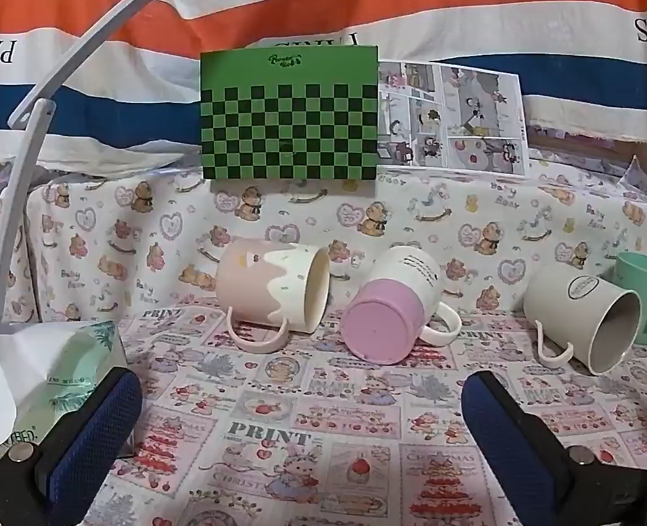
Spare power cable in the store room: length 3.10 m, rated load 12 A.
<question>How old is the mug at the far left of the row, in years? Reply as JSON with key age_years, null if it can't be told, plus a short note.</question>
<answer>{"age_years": null, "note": "can't tell a mug's age from the photo"}</answer>
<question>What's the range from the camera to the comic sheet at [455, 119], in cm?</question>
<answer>45 centimetres</answer>
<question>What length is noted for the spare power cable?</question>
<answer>3.10 m</answer>
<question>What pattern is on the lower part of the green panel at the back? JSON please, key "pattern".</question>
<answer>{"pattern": "black and green checkerboard"}</answer>
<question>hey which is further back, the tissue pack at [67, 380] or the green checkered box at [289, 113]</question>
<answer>The green checkered box</answer>
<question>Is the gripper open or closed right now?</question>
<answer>Open</answer>
